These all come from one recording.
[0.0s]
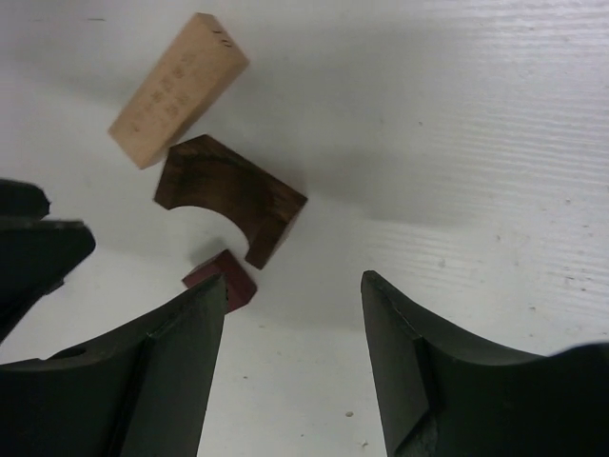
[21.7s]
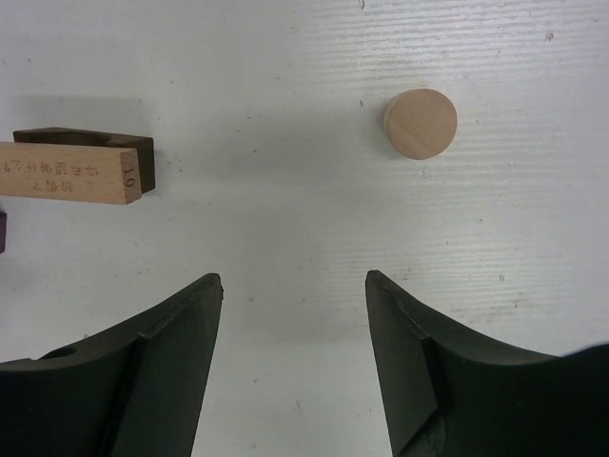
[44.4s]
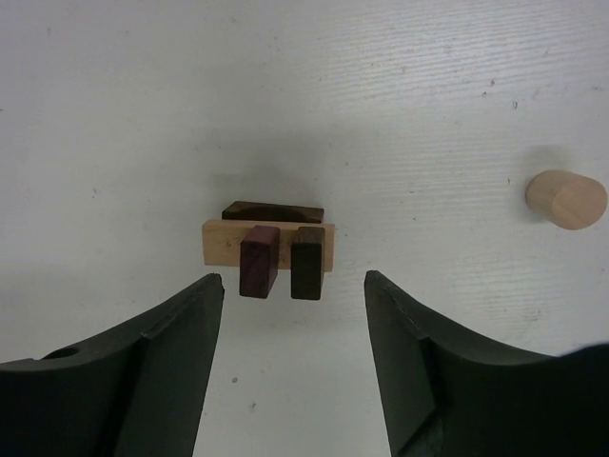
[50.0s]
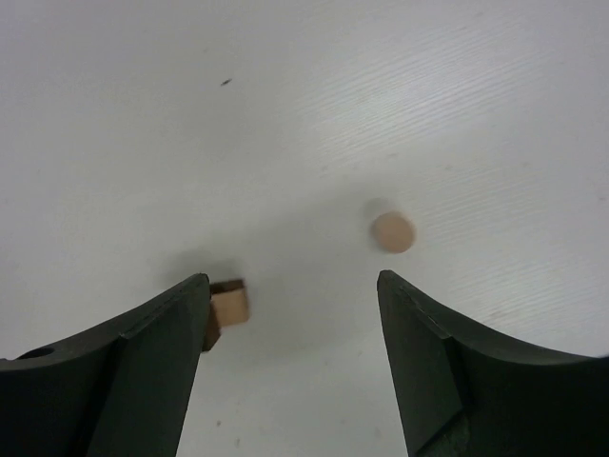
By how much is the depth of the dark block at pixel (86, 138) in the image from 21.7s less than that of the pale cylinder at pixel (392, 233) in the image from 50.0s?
9.1 cm.
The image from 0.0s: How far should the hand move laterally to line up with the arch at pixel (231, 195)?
Left: 2.7 cm.
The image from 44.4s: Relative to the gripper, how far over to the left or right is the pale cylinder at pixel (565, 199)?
Right: 14.5 cm.
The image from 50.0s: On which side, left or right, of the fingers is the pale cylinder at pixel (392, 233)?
Right.
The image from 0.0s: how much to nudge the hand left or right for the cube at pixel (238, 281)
Left: 3.1 cm.
